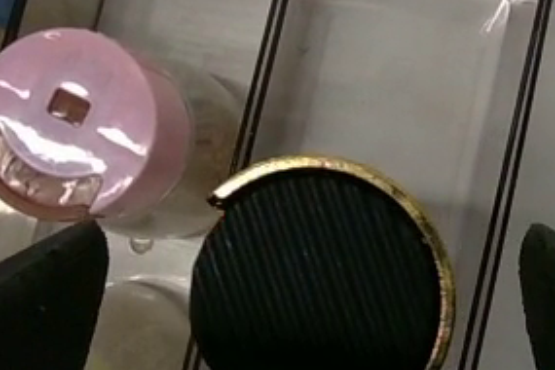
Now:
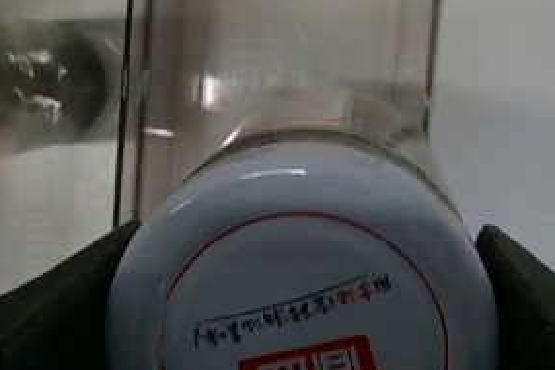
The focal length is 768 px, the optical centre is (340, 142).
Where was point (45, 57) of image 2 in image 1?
hidden
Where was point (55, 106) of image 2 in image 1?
hidden
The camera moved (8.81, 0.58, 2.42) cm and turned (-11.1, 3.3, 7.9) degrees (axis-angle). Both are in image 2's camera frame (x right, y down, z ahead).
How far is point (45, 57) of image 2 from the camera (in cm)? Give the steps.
In image 1: hidden, so can't triangulate
Estimated depth ≈ 21.4 cm
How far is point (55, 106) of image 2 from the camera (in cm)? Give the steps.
In image 1: hidden, so can't triangulate
Estimated depth ≈ 21.8 cm
